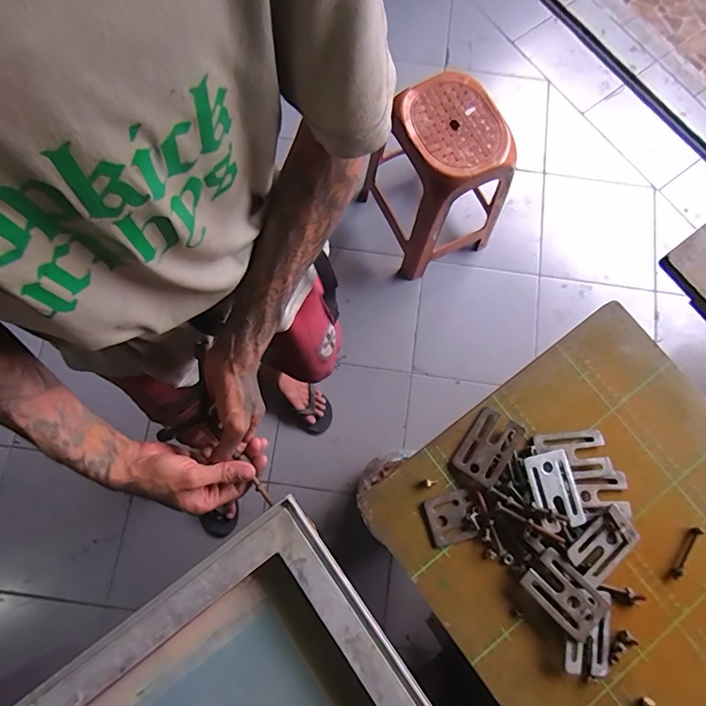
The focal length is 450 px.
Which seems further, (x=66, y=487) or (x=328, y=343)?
(x=66, y=487)

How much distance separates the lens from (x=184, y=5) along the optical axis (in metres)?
0.207

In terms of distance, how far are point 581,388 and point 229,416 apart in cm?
39.9

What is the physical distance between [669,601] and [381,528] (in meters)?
0.312

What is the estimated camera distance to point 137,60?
0.209 meters

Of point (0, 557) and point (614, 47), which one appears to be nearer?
point (0, 557)

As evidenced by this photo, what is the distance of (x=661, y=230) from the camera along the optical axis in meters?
1.508

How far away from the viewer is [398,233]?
1.415 m

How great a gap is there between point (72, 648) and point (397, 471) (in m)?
1.355

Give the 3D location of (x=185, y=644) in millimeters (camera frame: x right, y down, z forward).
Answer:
(-171, 297, 463)

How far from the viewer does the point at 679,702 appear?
0.458 metres

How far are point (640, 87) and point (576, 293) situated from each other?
0.754 metres

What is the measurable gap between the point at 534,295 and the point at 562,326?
136 mm

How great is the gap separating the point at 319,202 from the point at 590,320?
0.355m

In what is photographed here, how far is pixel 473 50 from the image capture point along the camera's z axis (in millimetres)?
1661

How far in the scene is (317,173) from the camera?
42.5 centimetres

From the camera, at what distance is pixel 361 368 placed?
1428 mm

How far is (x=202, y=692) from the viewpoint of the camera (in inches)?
17.82

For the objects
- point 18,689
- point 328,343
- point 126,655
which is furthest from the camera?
point 18,689

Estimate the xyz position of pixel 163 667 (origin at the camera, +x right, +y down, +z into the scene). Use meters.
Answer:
(-0.192, 0.318, 0.458)

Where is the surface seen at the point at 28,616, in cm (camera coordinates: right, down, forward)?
(-94.3, 76.7, 131.7)

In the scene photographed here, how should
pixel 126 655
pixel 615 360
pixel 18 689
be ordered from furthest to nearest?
1. pixel 18 689
2. pixel 615 360
3. pixel 126 655

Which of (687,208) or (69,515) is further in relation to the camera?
(687,208)
